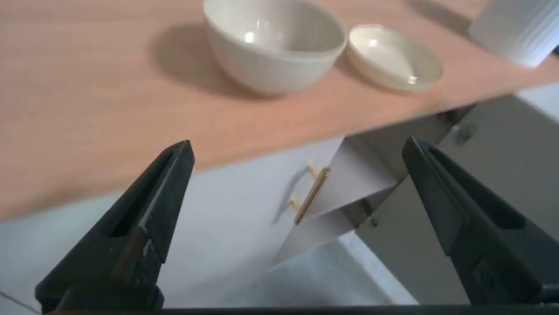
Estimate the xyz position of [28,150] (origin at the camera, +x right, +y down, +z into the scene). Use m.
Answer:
(-0.198, -0.008, 0.222)

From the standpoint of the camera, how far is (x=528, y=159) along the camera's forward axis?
576 millimetres

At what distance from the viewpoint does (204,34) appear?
358 millimetres

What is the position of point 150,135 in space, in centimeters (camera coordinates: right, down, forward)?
(-11.8, -2.4, 26.0)

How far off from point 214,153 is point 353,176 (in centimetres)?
58.7

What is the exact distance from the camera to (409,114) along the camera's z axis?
15.23 inches

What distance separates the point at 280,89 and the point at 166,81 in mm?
121

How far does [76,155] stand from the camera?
23.1cm

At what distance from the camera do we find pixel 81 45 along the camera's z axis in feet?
0.96

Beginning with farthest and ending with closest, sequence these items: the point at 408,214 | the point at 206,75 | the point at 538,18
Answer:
1. the point at 408,214
2. the point at 538,18
3. the point at 206,75

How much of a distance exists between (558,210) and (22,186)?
0.85m

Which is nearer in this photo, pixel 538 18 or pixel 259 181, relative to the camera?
pixel 259 181

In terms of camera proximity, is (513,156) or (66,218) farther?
(513,156)

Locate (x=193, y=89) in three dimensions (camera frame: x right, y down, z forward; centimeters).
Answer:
(-9.1, -7.6, 30.3)

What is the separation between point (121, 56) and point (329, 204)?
55.7 centimetres

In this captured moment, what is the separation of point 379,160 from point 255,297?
0.60 metres

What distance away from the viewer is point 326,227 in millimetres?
1034

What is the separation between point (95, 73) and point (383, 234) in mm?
915

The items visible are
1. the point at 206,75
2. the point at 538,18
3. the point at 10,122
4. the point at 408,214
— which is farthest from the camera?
the point at 408,214

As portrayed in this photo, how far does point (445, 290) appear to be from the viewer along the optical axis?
842 millimetres

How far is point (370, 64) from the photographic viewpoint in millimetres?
374

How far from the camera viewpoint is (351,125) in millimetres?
342
